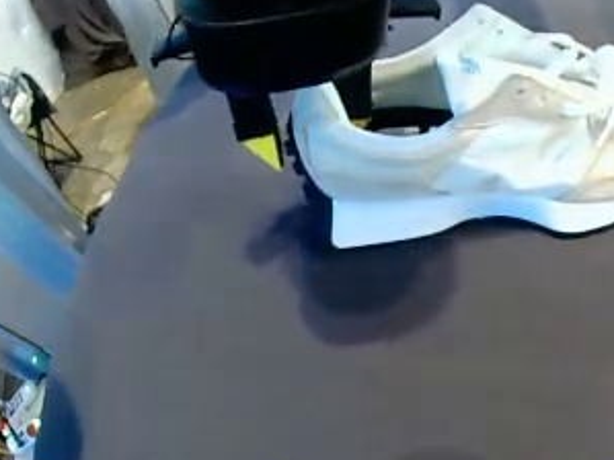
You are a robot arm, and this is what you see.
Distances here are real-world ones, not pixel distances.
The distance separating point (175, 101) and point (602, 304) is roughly 46.9 centimetres.
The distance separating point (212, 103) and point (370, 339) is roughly 31.7 centimetres.
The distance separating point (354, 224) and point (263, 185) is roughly 10.7 centimetres.
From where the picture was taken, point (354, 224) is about 27.1 centimetres away.
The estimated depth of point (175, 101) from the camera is 47.7 centimetres.
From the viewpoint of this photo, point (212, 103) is 44.6 centimetres away.
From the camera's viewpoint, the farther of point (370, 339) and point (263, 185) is point (263, 185).
